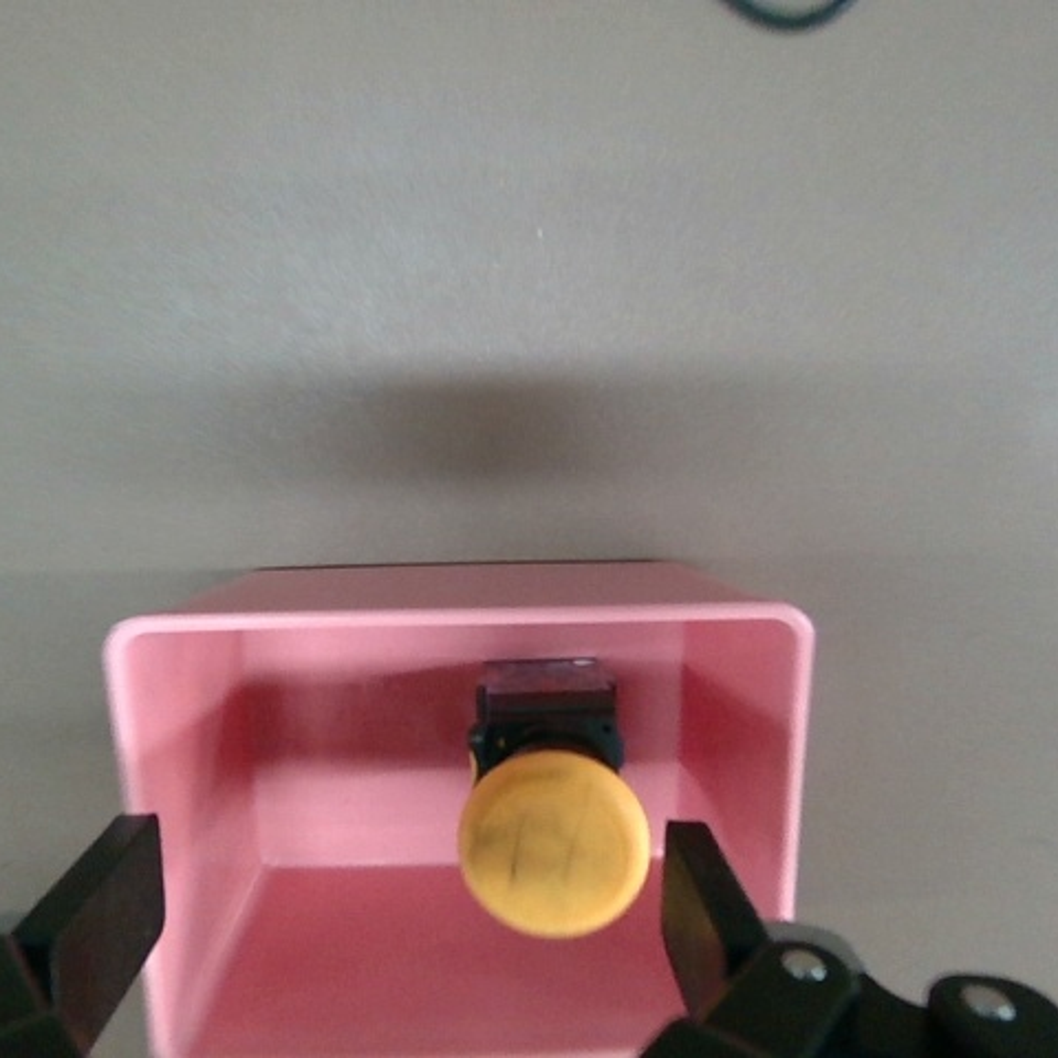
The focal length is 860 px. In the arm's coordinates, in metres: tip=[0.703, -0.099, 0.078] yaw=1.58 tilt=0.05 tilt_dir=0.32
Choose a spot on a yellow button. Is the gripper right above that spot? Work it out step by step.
Yellow button: at (556, 843)
Where the gripper would land: (433, 686)
Gap right in the picture ~ 0.026 m
Gap up in the picture ~ -0.004 m
Picture right, in the arm's axes = (cos(yaw), sin(yaw)) = (cos(1.58), sin(1.58)) = (-0.009, 1.000)
Picture up, in the arm's axes = (-sin(yaw), cos(yaw)) = (-1.000, -0.009)
Move = gap right * picture right + gap up * picture up = 0.026 * (-0.009, 1.000) + (-0.004) * (-1.000, -0.009) = (0.004, 0.026) m
Goal = tip + move = (0.703, -0.099) + (0.004, 0.026) = (0.707, -0.073) m
Length of the move = sqrt(0.004**2 + 0.026**2) = 0.026 m
Lined up (within 0.02 m)? 0.026 >= 0.02, so no
